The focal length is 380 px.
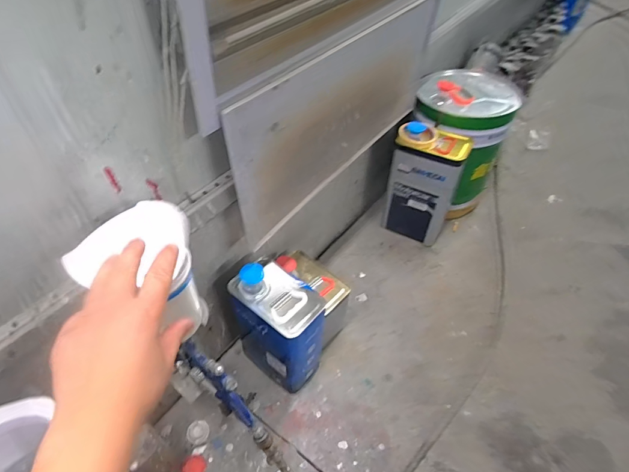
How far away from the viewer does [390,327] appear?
90.9 cm

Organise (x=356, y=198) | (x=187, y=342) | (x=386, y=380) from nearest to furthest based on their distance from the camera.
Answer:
(x=187, y=342)
(x=386, y=380)
(x=356, y=198)

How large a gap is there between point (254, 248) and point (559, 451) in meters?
0.728

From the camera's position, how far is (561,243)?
3.919ft

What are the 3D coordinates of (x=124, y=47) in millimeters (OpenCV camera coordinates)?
(-204, -200, 407)

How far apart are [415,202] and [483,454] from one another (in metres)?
0.626

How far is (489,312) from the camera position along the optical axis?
0.991 metres

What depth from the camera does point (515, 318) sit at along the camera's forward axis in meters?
0.980

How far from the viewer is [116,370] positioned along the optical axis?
26.0 centimetres

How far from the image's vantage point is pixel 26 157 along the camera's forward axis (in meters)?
0.369

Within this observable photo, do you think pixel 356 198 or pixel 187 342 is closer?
pixel 187 342

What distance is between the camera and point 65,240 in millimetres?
438

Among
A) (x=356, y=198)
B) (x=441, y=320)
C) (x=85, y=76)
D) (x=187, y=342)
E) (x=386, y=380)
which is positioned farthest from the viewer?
(x=356, y=198)

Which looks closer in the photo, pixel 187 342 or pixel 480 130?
pixel 187 342

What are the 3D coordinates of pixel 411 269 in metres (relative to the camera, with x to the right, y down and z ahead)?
(0.266, 0.098, 1.068)

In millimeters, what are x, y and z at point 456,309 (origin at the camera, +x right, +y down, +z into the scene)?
(360, 191, 979)

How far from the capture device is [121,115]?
432mm

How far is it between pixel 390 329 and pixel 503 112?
24.77 inches

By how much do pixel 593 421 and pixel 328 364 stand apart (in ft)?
1.833

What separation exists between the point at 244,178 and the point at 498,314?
0.769m

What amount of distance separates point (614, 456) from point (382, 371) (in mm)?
464

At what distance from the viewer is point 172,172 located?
0.533m

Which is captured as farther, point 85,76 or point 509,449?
point 509,449
